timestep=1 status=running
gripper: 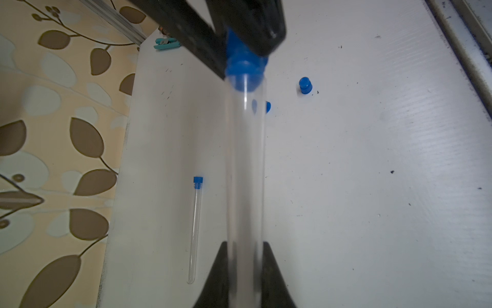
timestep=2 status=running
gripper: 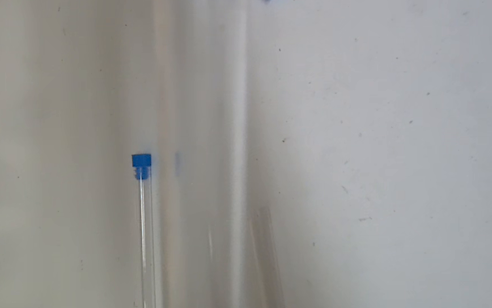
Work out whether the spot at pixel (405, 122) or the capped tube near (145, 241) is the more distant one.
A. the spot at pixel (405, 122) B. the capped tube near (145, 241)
B
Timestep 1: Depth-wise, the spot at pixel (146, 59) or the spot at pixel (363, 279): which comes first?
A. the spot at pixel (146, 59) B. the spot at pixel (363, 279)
B
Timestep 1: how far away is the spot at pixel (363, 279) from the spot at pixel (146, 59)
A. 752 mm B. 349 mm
A
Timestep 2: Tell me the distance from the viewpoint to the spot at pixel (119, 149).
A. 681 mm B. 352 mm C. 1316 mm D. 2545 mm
B
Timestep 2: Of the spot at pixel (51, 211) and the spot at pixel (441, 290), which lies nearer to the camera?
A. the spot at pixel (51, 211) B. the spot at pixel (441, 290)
B
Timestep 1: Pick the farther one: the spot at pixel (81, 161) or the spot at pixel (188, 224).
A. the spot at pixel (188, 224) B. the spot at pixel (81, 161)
B
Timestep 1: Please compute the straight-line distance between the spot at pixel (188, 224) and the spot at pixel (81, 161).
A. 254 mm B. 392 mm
B
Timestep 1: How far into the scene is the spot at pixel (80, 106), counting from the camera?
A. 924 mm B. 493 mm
B
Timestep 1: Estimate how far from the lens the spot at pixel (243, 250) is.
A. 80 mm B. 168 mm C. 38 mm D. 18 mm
A
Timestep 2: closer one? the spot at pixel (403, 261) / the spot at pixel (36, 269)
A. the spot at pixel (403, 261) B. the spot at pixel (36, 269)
A
